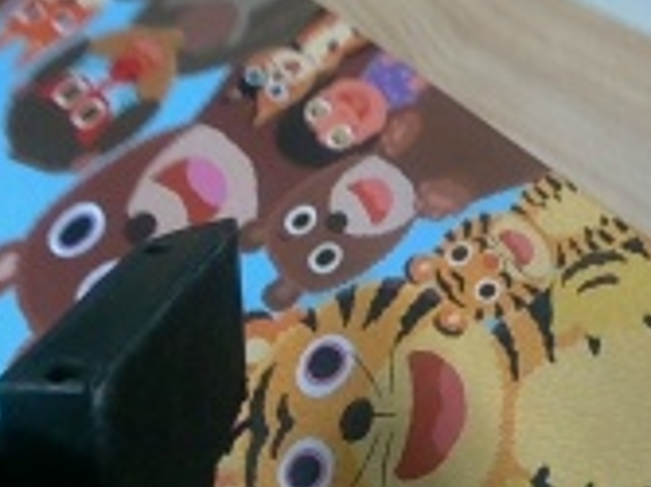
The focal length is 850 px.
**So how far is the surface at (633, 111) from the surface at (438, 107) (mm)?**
roughly 36 millimetres

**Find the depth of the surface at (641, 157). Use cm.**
Looks like 14.3 centimetres.

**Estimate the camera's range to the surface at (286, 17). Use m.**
Looks like 0.179 metres.

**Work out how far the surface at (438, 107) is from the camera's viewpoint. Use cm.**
The surface at (438, 107) sits about 15.2 centimetres away.

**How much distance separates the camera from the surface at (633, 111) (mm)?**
The depth is 149 millimetres.

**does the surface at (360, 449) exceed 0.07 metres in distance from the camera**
Yes.

